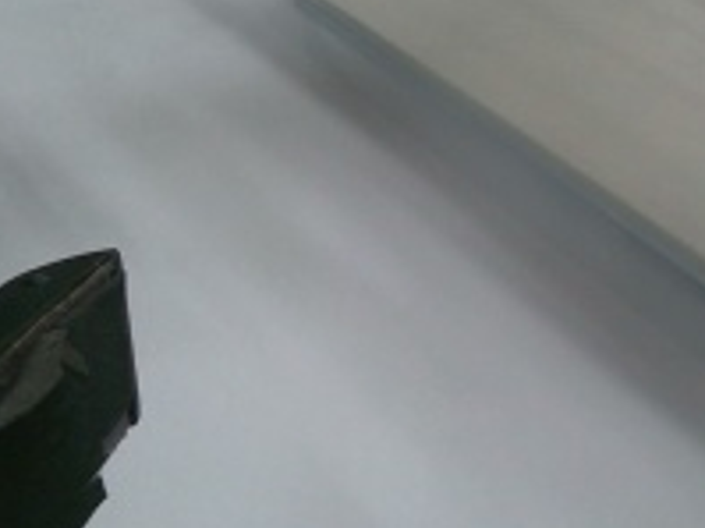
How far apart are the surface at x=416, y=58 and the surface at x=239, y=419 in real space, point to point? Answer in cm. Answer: 17.8 centimeters.
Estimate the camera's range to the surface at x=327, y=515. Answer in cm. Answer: 23.8 centimeters.
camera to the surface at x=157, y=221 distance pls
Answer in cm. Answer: 32.4 centimeters.
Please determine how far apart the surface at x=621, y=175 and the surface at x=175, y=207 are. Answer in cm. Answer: 18.0 centimeters.
